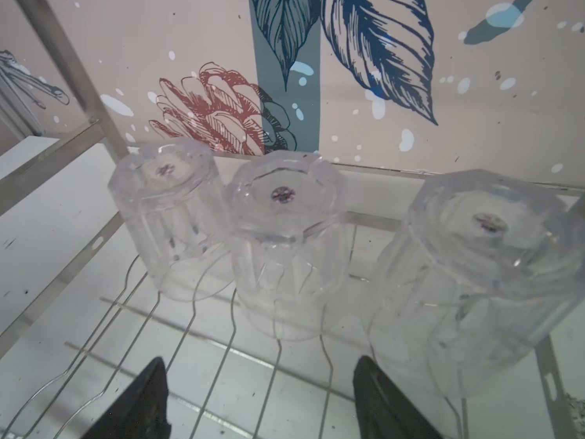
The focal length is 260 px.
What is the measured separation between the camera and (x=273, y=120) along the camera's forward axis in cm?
39.0

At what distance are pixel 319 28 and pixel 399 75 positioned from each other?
0.104 meters

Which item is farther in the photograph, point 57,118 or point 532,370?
point 57,118

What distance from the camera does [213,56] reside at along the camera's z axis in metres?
0.349

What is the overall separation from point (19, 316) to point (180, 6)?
0.385 metres

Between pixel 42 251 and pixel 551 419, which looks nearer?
pixel 551 419

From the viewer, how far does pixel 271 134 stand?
1.331ft

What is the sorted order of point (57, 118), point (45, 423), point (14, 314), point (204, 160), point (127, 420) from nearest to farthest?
point (127, 420), point (204, 160), point (45, 423), point (14, 314), point (57, 118)

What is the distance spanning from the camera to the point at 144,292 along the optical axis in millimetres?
262

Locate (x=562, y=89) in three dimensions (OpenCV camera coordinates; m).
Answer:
(0.265, -0.122, 0.296)

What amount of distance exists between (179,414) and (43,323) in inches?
7.08

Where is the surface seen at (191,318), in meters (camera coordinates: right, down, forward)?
(-0.097, 0.088, 0.242)

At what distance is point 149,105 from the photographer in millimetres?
424

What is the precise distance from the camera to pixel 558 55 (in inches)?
10.99

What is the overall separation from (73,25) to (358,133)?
0.447 metres

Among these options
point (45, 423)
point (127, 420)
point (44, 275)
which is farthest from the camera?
point (44, 275)

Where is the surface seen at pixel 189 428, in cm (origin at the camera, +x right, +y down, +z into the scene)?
(-7.8, 14.7, 19.2)

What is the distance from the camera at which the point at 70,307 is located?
0.253 meters

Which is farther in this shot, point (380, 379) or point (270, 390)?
point (270, 390)

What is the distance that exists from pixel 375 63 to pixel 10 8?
1.812 ft

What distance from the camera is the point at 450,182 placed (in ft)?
0.492

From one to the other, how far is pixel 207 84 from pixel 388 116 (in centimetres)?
25.6

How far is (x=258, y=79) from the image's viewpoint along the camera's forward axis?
35.7 centimetres
